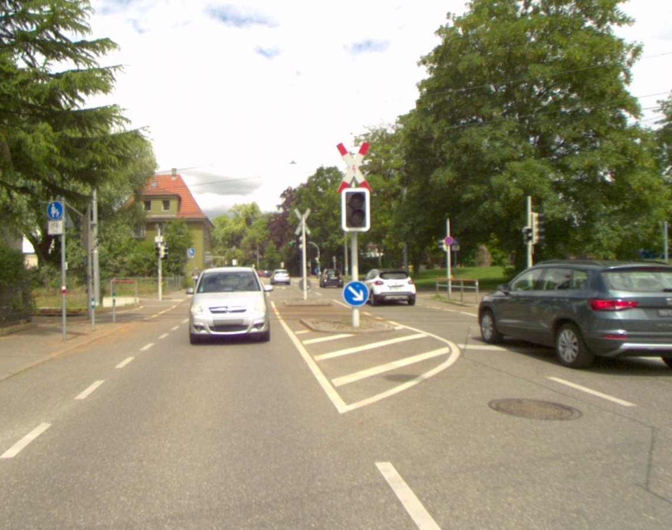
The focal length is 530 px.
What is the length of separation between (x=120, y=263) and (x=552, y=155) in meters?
30.6

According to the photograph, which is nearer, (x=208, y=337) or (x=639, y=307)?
(x=639, y=307)

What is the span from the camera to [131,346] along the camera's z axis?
1115 cm

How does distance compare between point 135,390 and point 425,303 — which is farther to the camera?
point 425,303

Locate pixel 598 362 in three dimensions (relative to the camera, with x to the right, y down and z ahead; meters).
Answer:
(3.38, 1.32, 7.90)

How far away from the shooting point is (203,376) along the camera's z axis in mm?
7800

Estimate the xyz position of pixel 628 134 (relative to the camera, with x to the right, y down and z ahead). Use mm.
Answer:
(13225, -6097, 28259)

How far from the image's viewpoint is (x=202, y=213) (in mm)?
54515

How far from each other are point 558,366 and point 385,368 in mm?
2888

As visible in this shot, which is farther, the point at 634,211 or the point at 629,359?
the point at 634,211

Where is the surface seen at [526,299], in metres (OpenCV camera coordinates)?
(3.07, 0.60, 9.78)

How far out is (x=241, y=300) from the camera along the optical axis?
1069 cm

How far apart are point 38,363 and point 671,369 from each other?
955 centimetres

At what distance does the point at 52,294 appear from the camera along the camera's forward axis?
3160 centimetres

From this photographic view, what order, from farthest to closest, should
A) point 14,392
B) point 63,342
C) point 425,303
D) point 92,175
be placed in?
point 425,303 > point 92,175 > point 63,342 > point 14,392

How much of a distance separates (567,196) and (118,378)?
26106 mm

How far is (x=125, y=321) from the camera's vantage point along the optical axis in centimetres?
1736

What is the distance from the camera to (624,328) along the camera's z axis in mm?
7462

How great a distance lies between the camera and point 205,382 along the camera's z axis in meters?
7.40

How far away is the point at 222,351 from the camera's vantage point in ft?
33.7

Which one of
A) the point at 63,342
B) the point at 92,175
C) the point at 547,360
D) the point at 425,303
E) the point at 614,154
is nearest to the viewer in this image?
the point at 547,360

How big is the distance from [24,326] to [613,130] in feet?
91.4

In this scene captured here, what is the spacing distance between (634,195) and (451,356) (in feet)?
77.2
